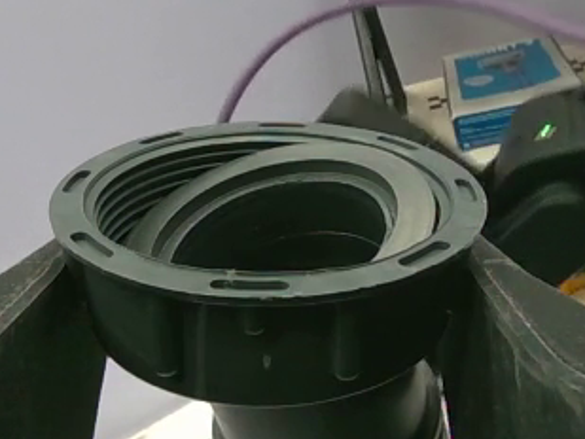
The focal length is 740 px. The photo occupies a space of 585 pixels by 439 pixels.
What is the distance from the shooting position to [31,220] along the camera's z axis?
73.4 cm

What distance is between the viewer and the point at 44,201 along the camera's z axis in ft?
2.41

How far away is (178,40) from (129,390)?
14.93 inches

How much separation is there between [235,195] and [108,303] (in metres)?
0.04

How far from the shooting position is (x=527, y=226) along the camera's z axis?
28.0 centimetres

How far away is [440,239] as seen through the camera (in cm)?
10.7

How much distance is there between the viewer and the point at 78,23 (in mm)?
694

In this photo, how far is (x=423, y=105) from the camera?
771 millimetres

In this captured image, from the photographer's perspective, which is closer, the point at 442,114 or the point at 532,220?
the point at 532,220

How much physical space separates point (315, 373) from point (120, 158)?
56 mm

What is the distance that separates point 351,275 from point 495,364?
0.02 m

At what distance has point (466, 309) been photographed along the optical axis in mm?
111

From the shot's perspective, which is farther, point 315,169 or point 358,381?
point 315,169

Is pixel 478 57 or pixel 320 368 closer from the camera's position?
pixel 320 368

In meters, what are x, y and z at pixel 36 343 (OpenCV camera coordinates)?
(-0.034, 0.016, 0.101)

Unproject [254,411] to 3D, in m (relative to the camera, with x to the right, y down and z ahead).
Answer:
(-0.006, 0.028, 0.115)

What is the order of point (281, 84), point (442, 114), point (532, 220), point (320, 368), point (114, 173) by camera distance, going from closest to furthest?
point (320, 368)
point (114, 173)
point (532, 220)
point (442, 114)
point (281, 84)

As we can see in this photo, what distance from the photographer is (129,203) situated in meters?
0.13

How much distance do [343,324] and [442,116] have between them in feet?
2.17

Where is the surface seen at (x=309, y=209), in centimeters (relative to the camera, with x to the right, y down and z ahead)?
(0.3, -0.2, 14.2)

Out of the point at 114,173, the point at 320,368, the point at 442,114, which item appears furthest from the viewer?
the point at 442,114

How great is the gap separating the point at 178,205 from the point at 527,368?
0.07 meters

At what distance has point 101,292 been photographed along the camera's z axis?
10.3 cm
